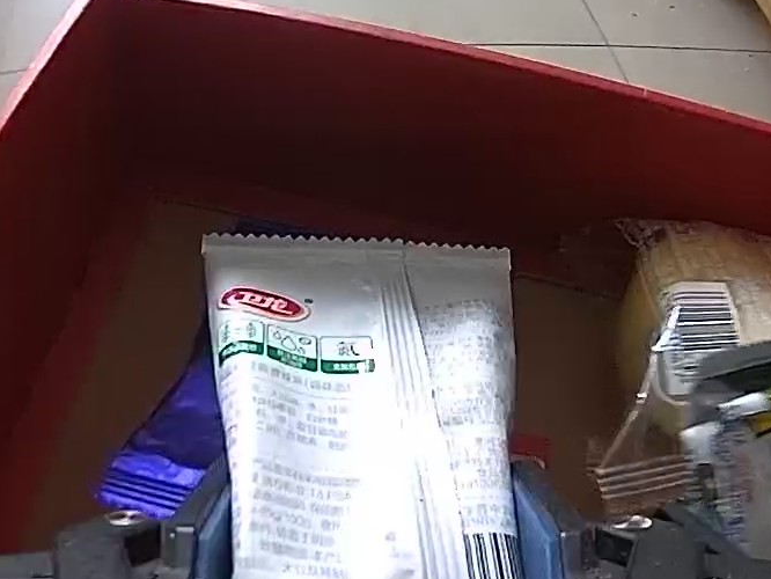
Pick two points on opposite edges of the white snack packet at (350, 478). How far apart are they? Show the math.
True size ≈ 4.7 cm
Endpoints: (230, 479), (510, 477)
Apparent size = √((510 - 230)² + (479 - 477)²) = 280 px
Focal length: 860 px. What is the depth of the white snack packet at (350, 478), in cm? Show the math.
Distance = focal length × true size / apparent size = 860 × 4.7 / 280 = 14.4 cm
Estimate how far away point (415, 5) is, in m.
0.76
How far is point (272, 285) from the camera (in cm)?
17.0
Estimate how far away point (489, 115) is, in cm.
20.8
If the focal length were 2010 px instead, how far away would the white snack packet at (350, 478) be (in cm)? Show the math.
Distance = focal length × true size / apparent size = 2010 × 4.7 / 280 = 33.7 cm
